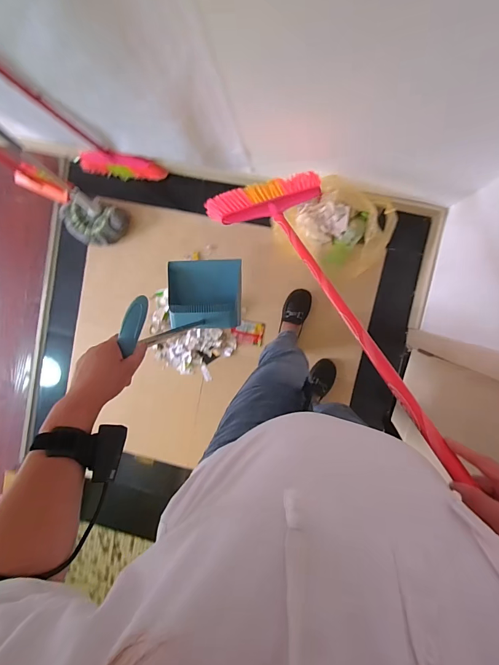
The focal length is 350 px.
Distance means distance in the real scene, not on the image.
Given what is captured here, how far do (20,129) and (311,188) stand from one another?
1.095 m

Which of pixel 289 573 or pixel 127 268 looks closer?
pixel 289 573

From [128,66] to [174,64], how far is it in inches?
4.23

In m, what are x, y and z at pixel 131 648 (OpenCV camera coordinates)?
(-0.050, 0.135, 0.151)

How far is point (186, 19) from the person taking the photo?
1.917 feet

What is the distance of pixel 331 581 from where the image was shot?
18.9 cm

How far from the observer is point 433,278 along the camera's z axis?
122.9 centimetres

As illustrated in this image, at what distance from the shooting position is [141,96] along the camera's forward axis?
83.0 cm

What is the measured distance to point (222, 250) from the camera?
1394 mm

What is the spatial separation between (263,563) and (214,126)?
1.036 meters

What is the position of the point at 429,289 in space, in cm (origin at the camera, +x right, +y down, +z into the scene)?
(63.1, -15.2, 124.1)

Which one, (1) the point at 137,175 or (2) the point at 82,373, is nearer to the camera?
(2) the point at 82,373

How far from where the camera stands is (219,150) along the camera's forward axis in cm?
108.6

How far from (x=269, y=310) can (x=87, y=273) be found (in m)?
0.775

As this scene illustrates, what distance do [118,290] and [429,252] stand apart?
48.44 inches

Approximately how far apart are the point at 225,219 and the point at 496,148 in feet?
2.219

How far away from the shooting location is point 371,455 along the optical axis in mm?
369

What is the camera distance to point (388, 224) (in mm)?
1218

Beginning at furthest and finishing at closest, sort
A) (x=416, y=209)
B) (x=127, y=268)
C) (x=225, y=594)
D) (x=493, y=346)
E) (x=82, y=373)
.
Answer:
(x=127, y=268) > (x=416, y=209) > (x=493, y=346) > (x=82, y=373) > (x=225, y=594)

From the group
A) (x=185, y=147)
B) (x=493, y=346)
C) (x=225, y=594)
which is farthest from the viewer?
(x=185, y=147)

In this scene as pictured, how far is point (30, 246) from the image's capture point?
1.561 m

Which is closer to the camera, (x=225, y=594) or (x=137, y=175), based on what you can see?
(x=225, y=594)

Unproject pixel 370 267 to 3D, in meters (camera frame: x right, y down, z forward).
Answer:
(0.423, -0.227, 1.239)
